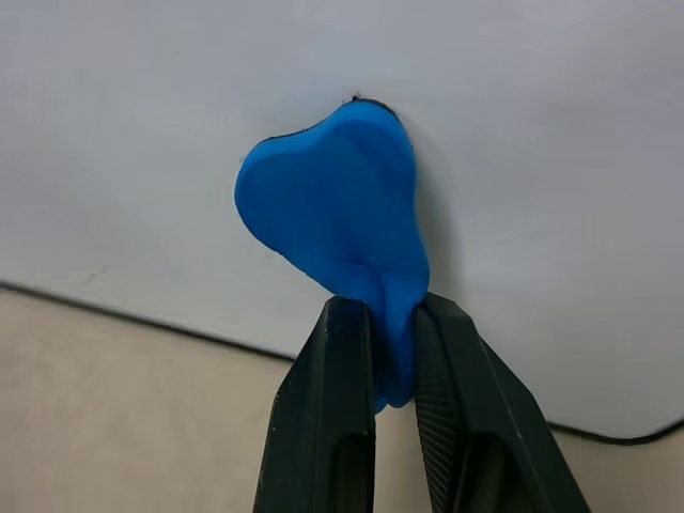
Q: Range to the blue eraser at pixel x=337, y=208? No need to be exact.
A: about 8 centimeters
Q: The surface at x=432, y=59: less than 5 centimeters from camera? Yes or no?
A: no
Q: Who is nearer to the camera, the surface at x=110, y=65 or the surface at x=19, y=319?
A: the surface at x=110, y=65
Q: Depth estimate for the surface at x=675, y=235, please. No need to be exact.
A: about 8 centimeters
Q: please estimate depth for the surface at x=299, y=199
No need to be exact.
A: about 8 centimeters
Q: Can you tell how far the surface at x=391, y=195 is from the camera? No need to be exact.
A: about 8 centimeters
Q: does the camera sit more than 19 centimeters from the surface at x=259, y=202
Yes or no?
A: no
